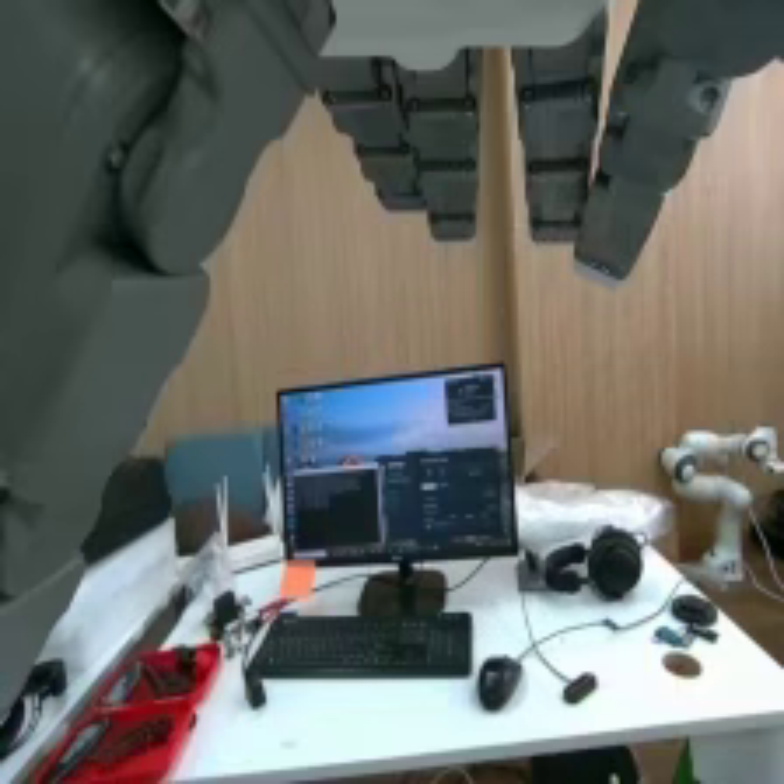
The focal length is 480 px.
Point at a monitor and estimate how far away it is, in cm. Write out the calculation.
Position in the image: (397, 477)
Edges: (280, 472), (508, 460)
Span in pixels = √((508 − 280)² + (472 − 460)²) = 228 px
Actual span ≈ 52.8 cm
Depth = focal length × actual span ÷ span in pixels = 480 × 52.8 ÷ 228 = 111.2 cm
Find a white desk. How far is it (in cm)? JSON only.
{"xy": [369, 722], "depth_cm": 80.0}
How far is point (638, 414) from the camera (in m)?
2.544
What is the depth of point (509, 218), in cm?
257.6
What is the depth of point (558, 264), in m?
2.478
